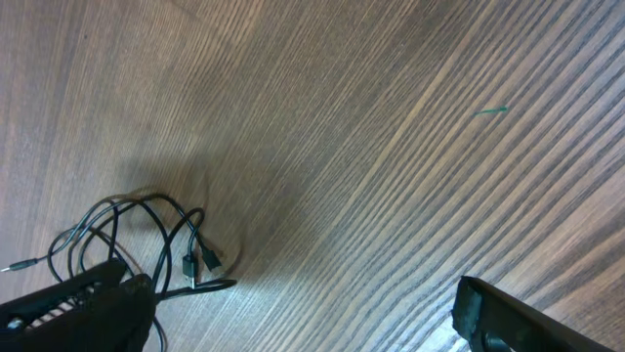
The horizontal offset in the image from the tool tip to the smaller plug seen at x=189, y=262 is 10.7 centimetres to the left.
The smaller plug seen at x=189, y=262 sits 27.9 centimetres from the camera.
